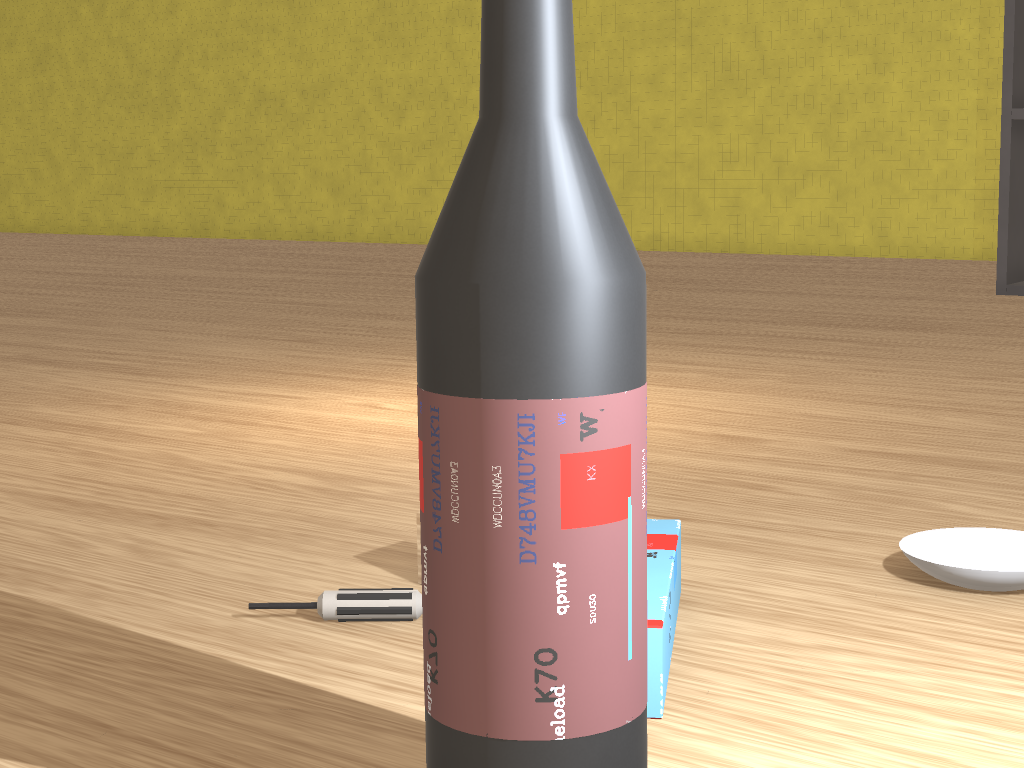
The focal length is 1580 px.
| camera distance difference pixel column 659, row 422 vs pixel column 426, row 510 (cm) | 80.4 |
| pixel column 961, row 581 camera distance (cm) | 79.6 |
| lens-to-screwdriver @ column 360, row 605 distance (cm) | 76.3 |
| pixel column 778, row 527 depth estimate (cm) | 94.8 |
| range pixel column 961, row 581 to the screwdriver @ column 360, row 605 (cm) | 30.2 |
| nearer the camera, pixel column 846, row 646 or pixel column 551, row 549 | pixel column 551, row 549 |
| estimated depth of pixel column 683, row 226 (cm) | 349.9 |
